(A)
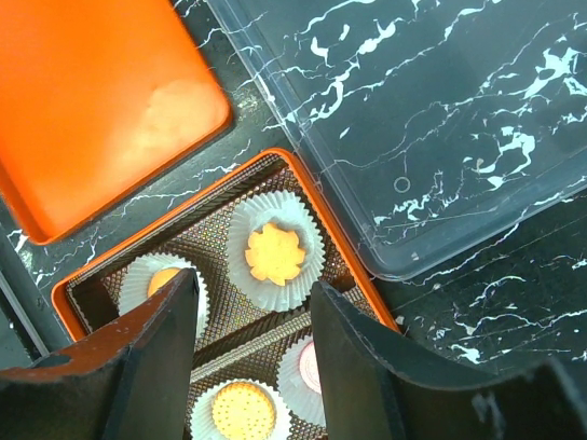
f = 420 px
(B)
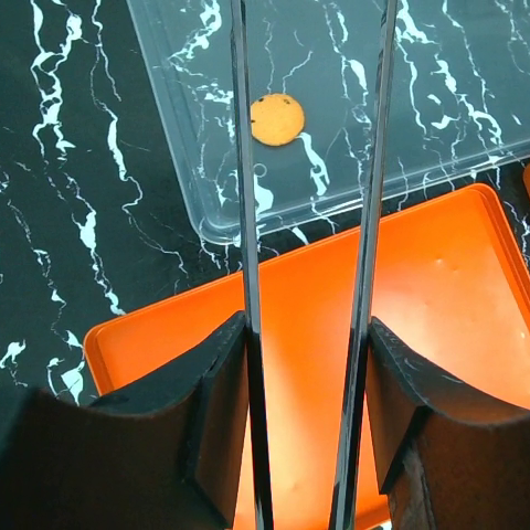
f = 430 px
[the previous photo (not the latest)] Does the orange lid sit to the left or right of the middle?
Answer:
left
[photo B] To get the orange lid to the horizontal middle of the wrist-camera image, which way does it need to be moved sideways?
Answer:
left
